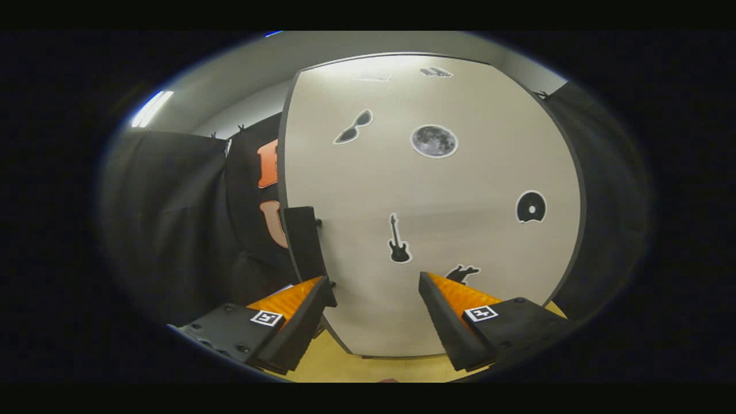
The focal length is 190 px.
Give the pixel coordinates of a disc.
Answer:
(531, 207)

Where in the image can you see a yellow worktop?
(345,365)

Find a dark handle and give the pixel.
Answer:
[303,244]

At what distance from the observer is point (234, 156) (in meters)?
0.945

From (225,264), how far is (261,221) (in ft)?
1.318

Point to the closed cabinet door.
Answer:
[460, 230]

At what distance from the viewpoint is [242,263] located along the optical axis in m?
0.894

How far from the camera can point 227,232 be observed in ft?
2.897

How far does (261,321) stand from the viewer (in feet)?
0.217

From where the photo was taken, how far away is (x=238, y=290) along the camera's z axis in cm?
83.0

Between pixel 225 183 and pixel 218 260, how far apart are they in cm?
55.7

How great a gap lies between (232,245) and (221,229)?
129mm

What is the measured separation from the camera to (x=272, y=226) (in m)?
0.894

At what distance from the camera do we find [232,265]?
0.853m

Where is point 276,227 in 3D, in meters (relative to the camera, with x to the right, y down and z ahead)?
(-0.499, 0.077, 0.888)

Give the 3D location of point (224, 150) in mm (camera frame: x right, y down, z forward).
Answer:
(-1045, -516, 950)

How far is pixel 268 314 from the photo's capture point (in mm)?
74

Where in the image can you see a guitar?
[399,252]

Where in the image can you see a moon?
(434, 141)

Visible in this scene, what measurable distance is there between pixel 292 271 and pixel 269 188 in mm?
516
